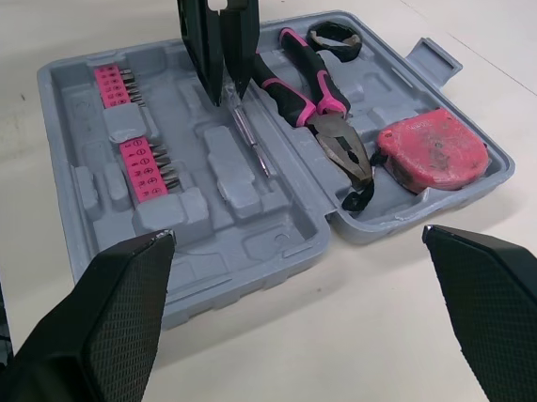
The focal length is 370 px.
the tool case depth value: 0.191 m.
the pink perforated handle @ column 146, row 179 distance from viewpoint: 0.195 m.
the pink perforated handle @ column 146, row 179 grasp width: 0.016 m.
